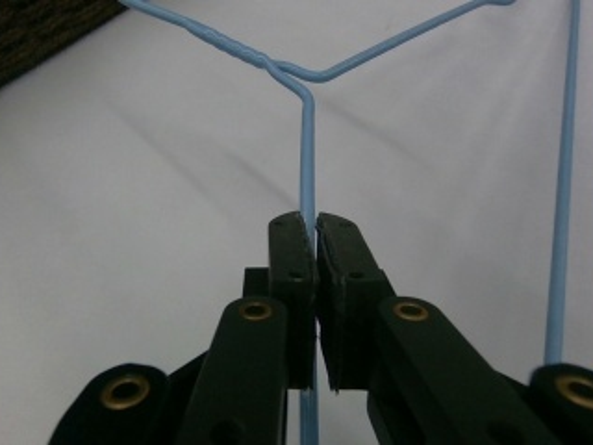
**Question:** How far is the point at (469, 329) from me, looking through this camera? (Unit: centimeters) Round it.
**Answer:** 16 cm

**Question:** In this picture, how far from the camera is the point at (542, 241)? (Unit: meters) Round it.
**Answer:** 0.17 m

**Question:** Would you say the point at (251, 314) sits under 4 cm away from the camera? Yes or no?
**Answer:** no

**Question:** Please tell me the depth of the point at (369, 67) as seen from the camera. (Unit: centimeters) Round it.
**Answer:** 24 cm

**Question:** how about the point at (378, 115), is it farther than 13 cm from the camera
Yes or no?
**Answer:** yes

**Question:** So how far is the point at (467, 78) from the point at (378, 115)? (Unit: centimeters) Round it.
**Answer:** 5 cm

